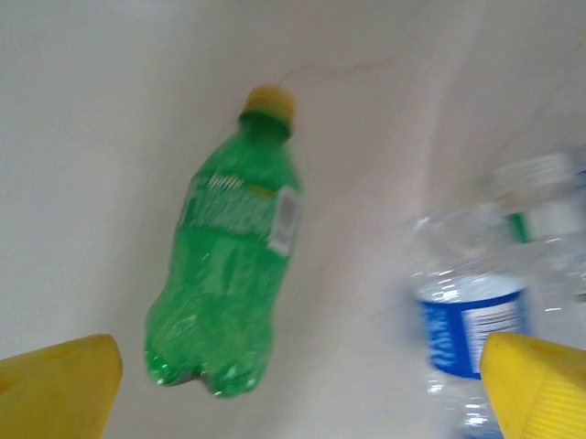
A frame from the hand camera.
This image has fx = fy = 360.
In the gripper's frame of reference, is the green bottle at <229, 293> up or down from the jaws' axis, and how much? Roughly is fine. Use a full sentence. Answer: The TCP, moving up or down in the gripper frame to center on the green bottle at <229, 293>, needs to go 3 centimetres down.
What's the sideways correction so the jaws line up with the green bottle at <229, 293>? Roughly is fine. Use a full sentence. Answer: To be in line with the green bottle at <229, 293>, the fingertips should slide 3 centimetres to the left.
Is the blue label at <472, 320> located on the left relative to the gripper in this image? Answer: no
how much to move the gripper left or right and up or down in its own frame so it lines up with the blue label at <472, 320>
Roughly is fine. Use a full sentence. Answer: The alignment correction needed for the blue label at <472, 320> in the gripper's frame is 9 centimetres to the right and 5 centimetres down.
